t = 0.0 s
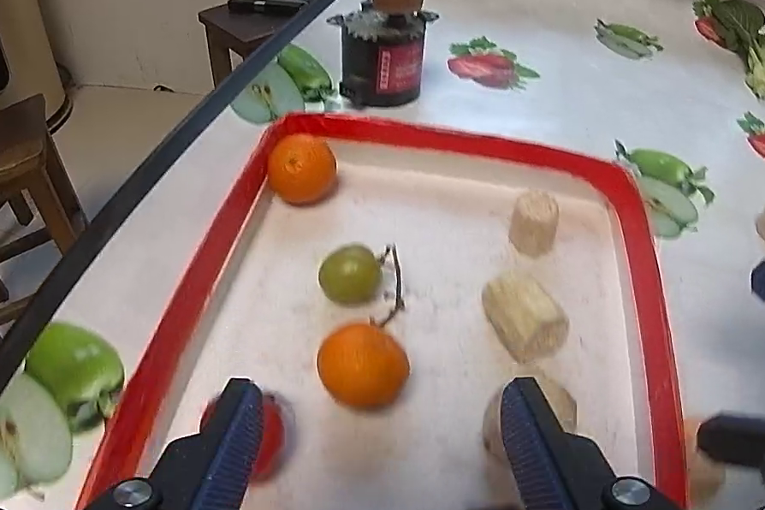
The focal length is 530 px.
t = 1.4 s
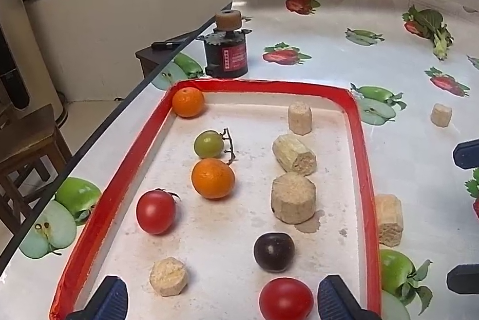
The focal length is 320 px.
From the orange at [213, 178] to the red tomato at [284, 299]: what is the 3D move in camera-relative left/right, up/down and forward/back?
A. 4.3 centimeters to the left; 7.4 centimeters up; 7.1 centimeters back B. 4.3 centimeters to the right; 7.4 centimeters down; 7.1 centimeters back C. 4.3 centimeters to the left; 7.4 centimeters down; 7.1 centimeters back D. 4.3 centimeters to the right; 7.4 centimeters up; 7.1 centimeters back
B
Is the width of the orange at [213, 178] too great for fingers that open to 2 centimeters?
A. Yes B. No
A
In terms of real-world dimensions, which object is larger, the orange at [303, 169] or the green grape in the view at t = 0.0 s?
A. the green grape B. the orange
B
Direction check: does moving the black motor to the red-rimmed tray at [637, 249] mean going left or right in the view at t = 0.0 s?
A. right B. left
A
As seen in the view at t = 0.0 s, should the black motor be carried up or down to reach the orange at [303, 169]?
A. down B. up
A
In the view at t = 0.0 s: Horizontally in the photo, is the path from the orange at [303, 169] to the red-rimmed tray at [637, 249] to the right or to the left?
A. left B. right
B
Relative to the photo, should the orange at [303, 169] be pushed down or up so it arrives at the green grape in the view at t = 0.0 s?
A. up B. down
B
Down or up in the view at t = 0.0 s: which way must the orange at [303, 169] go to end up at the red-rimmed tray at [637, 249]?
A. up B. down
B
